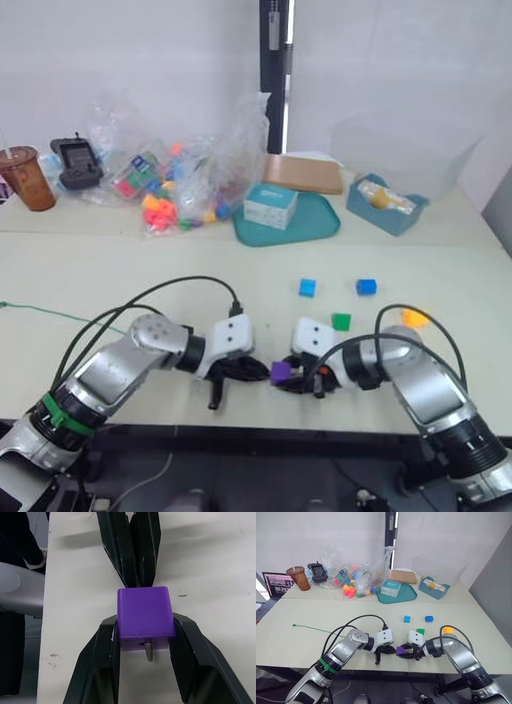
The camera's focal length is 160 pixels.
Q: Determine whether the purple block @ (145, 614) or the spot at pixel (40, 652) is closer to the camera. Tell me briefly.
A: The purple block @ (145, 614) is closer to the camera.
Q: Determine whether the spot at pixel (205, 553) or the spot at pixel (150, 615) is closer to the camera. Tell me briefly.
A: The spot at pixel (150, 615) is closer to the camera.
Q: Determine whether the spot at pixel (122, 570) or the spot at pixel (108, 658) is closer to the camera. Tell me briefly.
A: The spot at pixel (108, 658) is closer to the camera.
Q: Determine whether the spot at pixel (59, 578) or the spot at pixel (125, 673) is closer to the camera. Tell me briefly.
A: The spot at pixel (125, 673) is closer to the camera.
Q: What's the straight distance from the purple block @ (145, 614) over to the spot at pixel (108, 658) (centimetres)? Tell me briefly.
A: It's about 3.1 cm.
